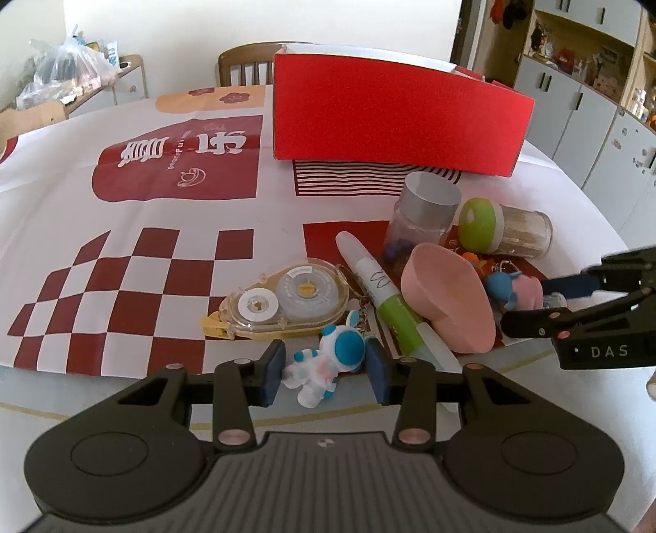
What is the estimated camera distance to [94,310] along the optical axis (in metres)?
0.17

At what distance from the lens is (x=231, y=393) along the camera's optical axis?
3.11 inches

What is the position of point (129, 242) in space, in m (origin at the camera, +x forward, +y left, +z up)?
(0.210, 0.155, 0.024)

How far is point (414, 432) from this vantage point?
6.1 centimetres

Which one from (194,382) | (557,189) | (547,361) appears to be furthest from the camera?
(557,189)

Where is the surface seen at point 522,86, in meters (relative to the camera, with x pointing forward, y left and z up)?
(1.741, -1.604, 1.497)

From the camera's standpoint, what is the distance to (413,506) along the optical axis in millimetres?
40

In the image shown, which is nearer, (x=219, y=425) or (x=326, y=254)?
(x=219, y=425)

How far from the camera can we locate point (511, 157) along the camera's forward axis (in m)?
0.29

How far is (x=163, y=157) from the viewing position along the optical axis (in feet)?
0.99

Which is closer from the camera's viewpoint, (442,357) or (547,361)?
(442,357)

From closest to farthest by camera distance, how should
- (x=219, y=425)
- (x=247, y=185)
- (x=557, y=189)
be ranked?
(x=219, y=425), (x=247, y=185), (x=557, y=189)

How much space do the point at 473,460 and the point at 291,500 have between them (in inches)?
1.44

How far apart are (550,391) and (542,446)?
16.3 centimetres

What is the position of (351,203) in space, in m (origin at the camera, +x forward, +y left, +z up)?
(0.271, -0.025, 0.062)

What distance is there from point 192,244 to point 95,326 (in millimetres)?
97

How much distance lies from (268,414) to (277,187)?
20.3 cm

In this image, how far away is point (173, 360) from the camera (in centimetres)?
15.5

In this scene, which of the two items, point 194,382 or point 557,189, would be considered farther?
point 557,189

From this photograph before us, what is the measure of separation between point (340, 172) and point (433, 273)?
0.17 m

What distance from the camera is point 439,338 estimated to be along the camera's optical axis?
0.16 meters

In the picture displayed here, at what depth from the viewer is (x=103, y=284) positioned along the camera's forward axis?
18.0 centimetres

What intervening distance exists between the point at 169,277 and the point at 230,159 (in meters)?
0.17
